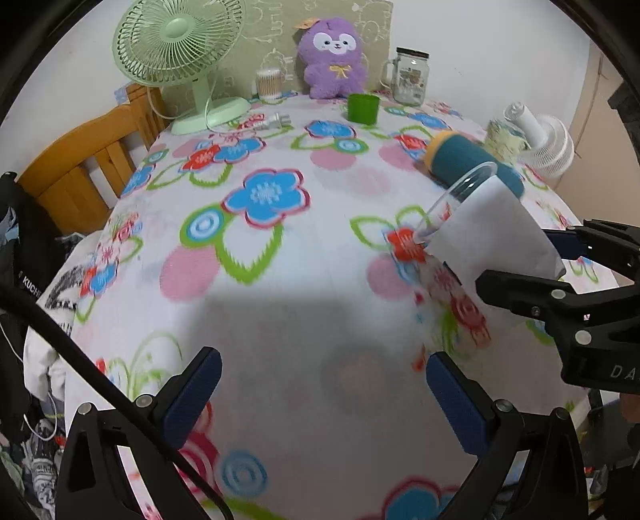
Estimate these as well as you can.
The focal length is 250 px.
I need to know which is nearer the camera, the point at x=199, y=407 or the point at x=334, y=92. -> the point at x=199, y=407
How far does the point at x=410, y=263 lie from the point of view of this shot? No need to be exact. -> 0.18 m
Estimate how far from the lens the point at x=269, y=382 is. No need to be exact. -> 0.13 m
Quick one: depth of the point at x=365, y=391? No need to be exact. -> 0.13 m
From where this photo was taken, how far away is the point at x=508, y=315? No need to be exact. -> 0.12 m
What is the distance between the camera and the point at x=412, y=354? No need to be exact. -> 0.14 m
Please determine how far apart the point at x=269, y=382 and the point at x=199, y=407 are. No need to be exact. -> 0.06 m
